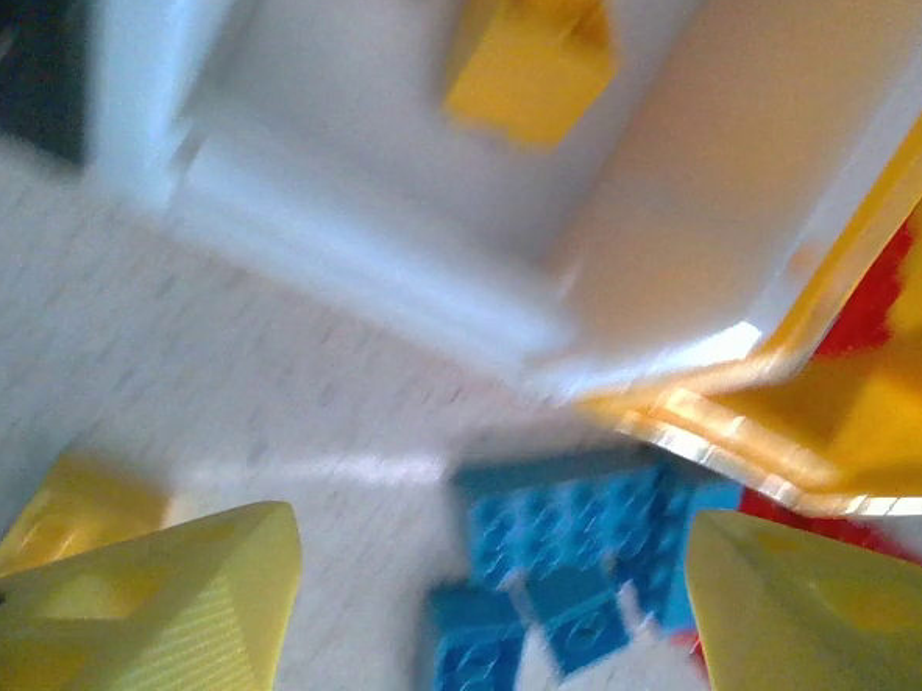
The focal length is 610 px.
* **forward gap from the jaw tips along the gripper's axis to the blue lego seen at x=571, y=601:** 7.7 centimetres
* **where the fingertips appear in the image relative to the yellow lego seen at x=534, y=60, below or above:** Below
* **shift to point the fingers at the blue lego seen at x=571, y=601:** 2.8 centimetres right; 11.4 centimetres down
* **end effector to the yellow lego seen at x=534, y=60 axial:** 7.9 centimetres
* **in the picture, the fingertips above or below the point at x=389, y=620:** Above
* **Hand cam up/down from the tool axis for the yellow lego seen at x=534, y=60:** Up
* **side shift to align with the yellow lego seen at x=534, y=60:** 0.9 centimetres right
